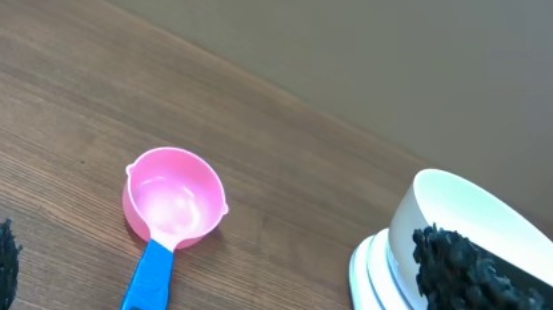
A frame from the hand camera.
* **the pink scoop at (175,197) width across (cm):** 7.4
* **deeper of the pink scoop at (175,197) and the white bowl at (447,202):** white bowl
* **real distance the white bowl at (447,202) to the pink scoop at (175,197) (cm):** 24.5
